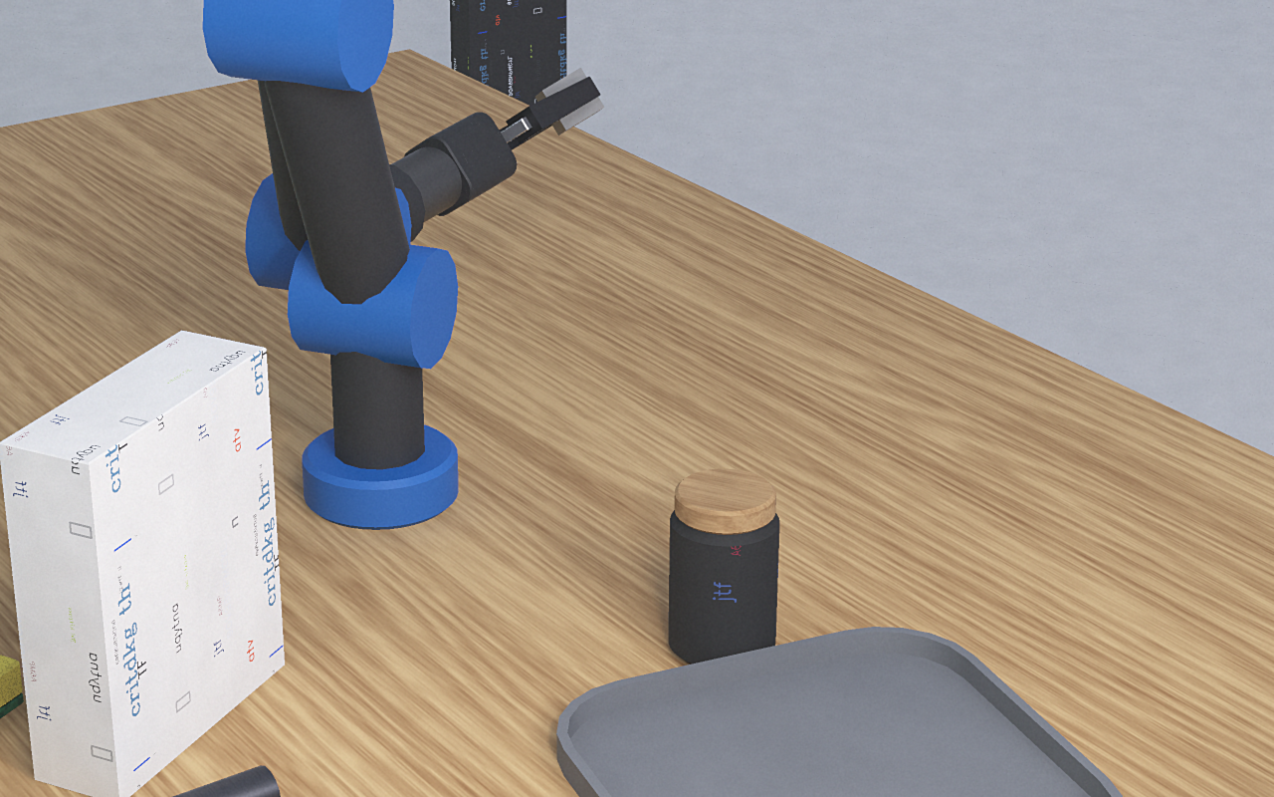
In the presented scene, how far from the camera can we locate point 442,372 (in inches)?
74.40

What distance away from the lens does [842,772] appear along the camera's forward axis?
1.398 meters

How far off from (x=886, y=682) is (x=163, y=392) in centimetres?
44.8

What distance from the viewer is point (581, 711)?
1.437m

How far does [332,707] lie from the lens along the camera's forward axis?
146.1cm

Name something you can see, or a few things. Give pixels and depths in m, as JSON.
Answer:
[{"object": "box", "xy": [144, 561], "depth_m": 1.347}]

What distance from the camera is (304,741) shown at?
142.9 cm

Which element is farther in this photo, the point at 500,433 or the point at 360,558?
the point at 500,433

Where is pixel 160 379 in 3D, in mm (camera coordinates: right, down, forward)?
(-257, -10, 1378)

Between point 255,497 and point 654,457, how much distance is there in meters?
0.395

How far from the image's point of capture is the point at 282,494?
1706mm

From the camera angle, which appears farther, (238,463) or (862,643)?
(862,643)

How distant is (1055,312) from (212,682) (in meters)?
2.416

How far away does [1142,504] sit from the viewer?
1.701 metres

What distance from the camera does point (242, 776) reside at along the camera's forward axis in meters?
1.348

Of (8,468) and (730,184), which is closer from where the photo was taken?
(8,468)

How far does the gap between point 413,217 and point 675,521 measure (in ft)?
1.183

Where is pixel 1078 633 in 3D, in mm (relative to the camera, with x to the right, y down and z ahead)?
(267, 142, 1545)
